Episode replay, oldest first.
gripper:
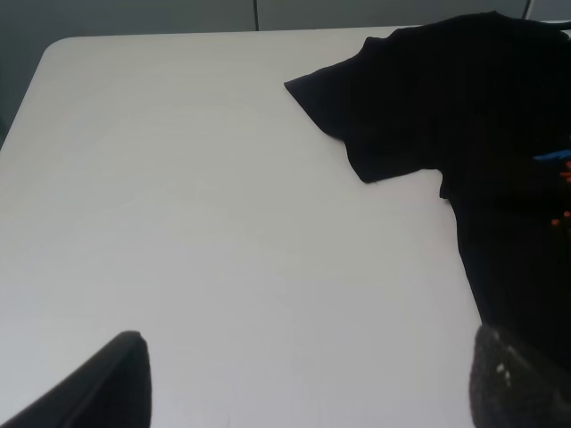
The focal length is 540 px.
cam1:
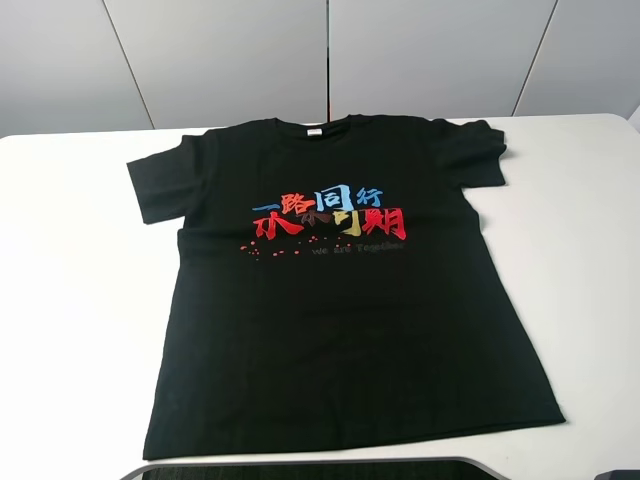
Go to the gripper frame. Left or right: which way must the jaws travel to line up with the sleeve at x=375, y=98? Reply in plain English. Confirmed: right.
